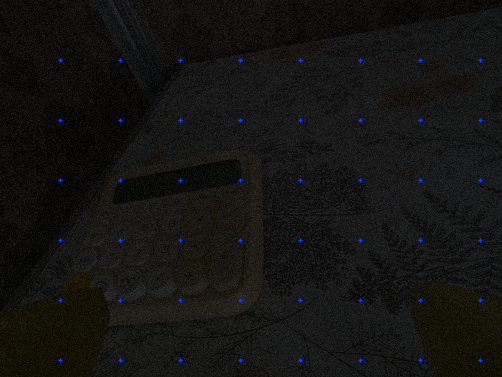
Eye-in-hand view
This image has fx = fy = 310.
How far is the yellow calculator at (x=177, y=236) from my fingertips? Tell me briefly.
The yellow calculator at (x=177, y=236) lies roughly 10.6 centimeters from the fingertips.

